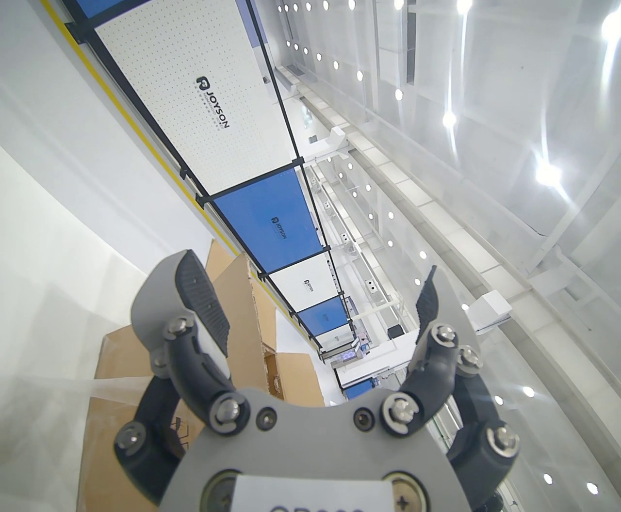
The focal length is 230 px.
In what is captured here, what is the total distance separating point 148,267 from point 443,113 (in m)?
6.175

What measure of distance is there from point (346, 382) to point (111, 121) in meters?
6.411

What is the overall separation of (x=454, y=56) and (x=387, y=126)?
249.7 centimetres

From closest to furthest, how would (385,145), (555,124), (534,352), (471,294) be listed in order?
(555,124) → (534,352) → (471,294) → (385,145)

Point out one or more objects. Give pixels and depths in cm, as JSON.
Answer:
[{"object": "box wall", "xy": [122, 364], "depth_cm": 29.2}]

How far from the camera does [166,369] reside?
7.8 cm

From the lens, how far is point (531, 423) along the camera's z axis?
15.078 feet

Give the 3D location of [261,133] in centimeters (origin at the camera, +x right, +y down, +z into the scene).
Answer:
(-51.5, -113.4, 211.1)

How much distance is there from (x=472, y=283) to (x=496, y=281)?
0.658 metres

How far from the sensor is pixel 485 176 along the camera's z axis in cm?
476.6

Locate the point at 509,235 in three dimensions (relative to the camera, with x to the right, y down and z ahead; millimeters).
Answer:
(4146, -445, 4836)

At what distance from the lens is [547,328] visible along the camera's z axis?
429.3cm

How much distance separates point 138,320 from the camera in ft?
0.260

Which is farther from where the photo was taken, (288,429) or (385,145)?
(385,145)

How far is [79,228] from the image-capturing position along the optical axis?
1.167 feet

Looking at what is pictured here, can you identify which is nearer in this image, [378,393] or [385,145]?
[378,393]

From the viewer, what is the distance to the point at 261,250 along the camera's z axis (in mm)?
3144

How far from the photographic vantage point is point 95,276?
0.356 metres
